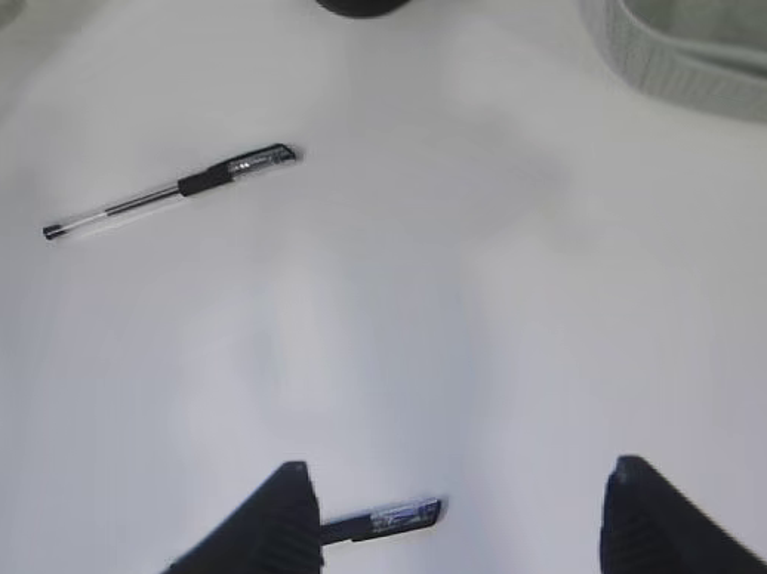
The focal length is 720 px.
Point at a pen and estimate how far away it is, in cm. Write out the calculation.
Position in the image: (250, 163)
Edges: (45, 233), (293, 149)
Size in the image = √((293 − 45)² + (233 − 149)²) = 262 px
True size ≈ 15.1 cm
Depth = focal length × true size / size in the image = 720 × 15.1 / 262 = 41.5 cm
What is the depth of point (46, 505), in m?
0.411
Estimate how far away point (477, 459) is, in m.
0.391
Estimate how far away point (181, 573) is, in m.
0.083
